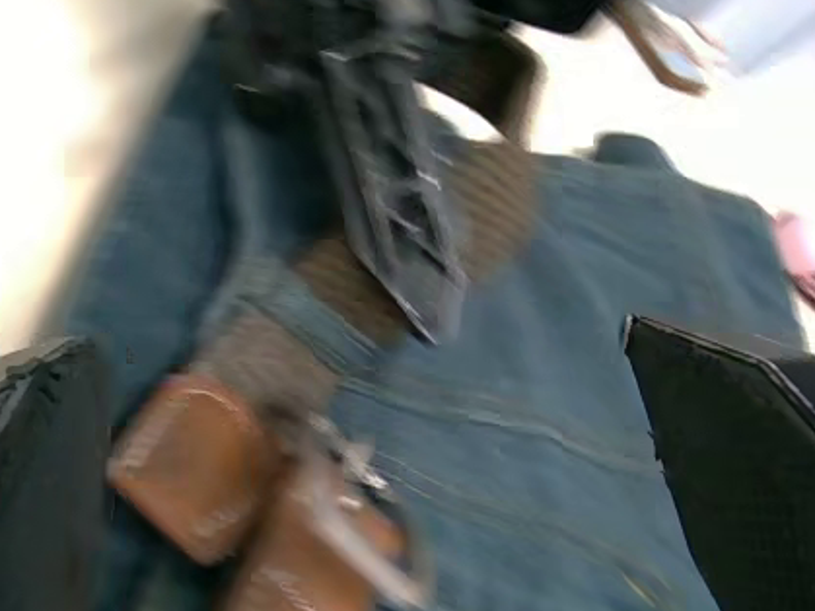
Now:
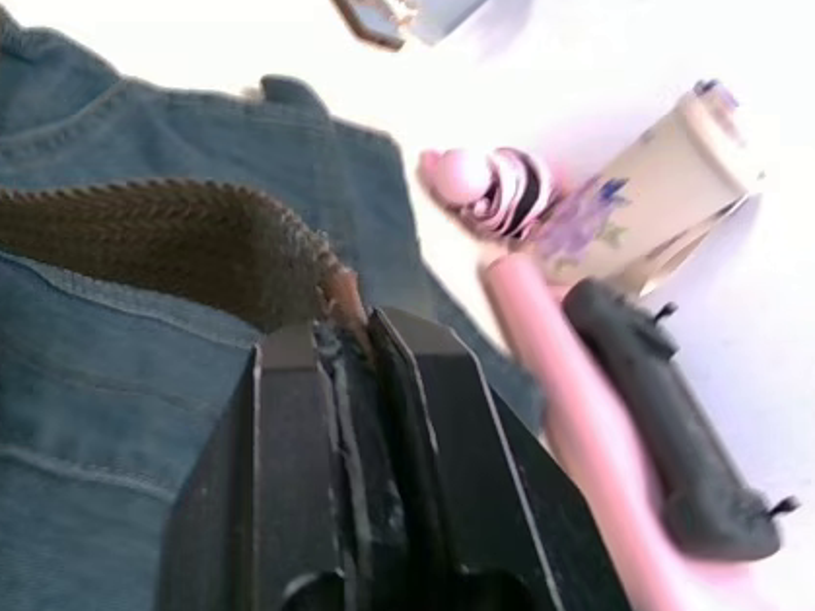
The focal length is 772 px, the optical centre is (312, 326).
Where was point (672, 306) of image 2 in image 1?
out of view
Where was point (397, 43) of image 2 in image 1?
[700, 87]
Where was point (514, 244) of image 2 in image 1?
out of view
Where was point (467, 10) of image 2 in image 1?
[785, 48]
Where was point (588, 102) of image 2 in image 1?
out of view
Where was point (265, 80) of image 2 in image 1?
[603, 138]
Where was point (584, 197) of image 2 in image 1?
out of view
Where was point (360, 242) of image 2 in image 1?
[734, 331]
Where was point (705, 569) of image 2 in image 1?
out of view
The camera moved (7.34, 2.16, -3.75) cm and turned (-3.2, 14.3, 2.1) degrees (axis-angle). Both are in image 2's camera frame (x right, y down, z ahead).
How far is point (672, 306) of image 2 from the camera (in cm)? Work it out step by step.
Same point in image 1: out of view, so can't triangulate
Depth ≈ 57.9 cm
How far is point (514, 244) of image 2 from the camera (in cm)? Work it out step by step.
Same point in image 1: out of view, so can't triangulate
Depth ≈ 63.2 cm
